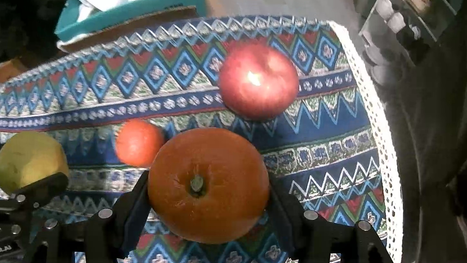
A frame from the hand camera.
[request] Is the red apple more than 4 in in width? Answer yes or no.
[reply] no
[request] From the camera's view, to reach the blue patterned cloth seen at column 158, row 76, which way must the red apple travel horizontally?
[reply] left
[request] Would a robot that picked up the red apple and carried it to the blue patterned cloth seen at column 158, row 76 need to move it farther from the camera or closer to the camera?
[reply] farther
